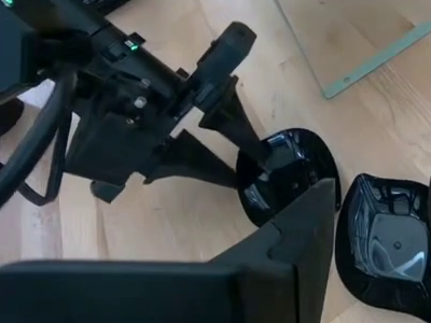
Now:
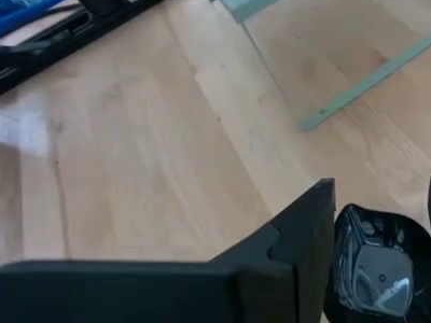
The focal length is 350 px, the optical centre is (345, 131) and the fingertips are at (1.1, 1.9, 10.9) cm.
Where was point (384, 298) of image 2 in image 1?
[399, 265]
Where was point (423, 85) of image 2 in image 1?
out of view
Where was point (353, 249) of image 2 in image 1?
[368, 214]
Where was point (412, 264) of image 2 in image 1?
[427, 231]
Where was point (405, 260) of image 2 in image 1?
[421, 227]
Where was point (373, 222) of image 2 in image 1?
[390, 190]
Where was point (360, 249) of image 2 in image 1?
[374, 217]
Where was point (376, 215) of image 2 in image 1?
[394, 184]
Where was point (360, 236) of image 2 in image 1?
[374, 206]
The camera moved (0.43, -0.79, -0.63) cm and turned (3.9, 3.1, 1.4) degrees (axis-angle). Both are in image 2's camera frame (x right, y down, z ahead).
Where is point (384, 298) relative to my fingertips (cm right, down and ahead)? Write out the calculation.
In image 1: (399, 265)
Lens distortion: small
Without the rotation = (399, 265) rotated by (-3.9, -3.1, -1.4) degrees = (385, 291)
Parallax in y = 291 - 298 = -7 px, too small to triangulate
Depth by eye: about 23.4 cm
Right of the camera = (x - centre x) * depth / focal length = (384 - 345) * 23.4 / 350 = 2.6 cm
Down from the camera = (y - centre y) * depth / focal length = (298 - 131) * 23.4 / 350 = 11.2 cm
Offset = (right, down, depth) - fingertips = (2.6, 11.2, 23.4) - (1.1, 1.9, 10.9) = (1.5, 9.3, 12.5) cm
If I closed now, would that point be between the fingertips? no
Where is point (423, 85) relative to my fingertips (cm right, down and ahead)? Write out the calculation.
In image 1: out of view, so can't triangulate
Depth by eye: about 34.9 cm
Right of the camera = (x - centre x) * depth / focal length = (423 - 345) * 34.9 / 350 = 7.8 cm
Down from the camera = (y - centre y) * depth / focal length = (85 - 131) * 34.9 / 350 = -4.6 cm
Offset = (right, down, depth) - fingertips = (7.8, -4.6, 34.9) - (1.1, 1.9, 10.9) = (6.7, -6.5, 24.0) cm
If I closed now, would that point be between the fingertips? no
